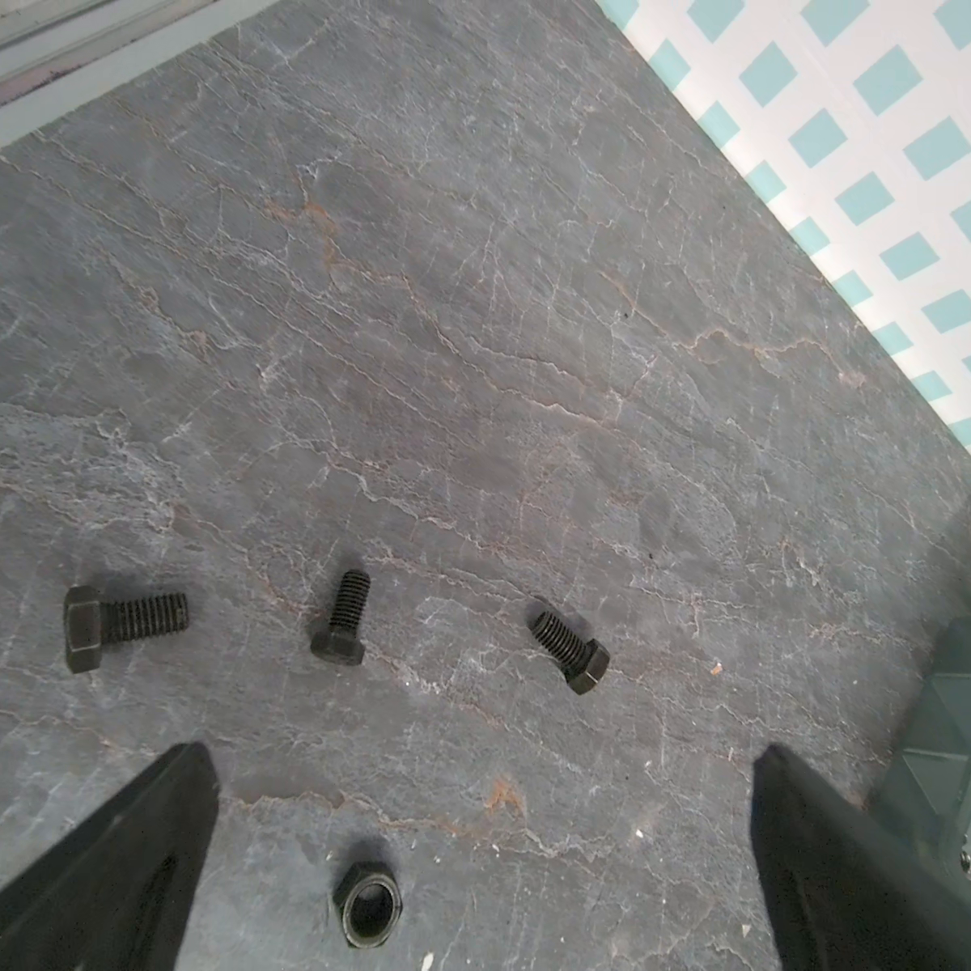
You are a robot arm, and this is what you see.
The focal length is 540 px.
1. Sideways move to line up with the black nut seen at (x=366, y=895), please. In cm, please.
Left by 3.8 cm.
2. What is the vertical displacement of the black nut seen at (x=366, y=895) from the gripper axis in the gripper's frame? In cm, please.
Down by 12.8 cm.
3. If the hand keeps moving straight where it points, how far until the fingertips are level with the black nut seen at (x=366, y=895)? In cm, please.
About 4.9 cm.
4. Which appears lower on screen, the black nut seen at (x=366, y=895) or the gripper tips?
The black nut seen at (x=366, y=895).
